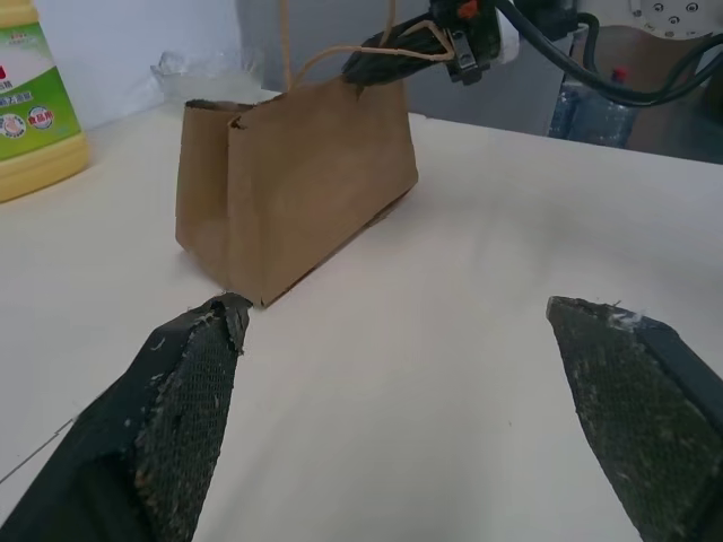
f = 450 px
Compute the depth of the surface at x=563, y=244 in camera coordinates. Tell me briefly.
About 358 mm from the camera.
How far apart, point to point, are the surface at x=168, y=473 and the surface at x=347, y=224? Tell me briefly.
Close to 297 mm.
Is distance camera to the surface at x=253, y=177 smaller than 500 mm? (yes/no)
Yes
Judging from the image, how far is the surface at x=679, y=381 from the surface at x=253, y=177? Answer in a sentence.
I get 241 mm.
